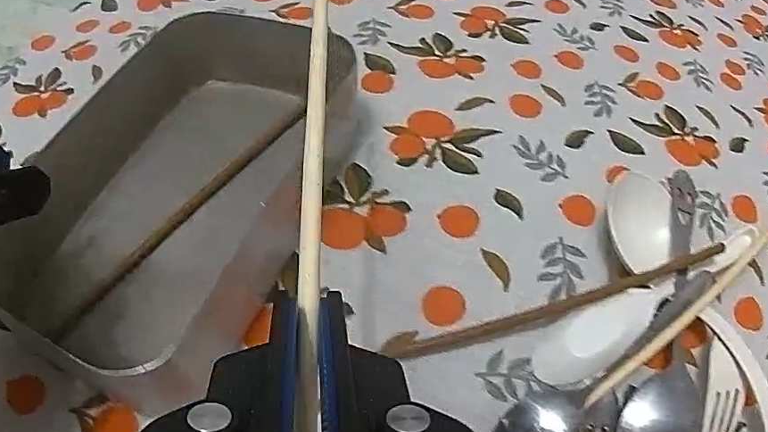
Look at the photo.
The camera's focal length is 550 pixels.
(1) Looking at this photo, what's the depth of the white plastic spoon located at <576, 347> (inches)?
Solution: About 8.1 inches
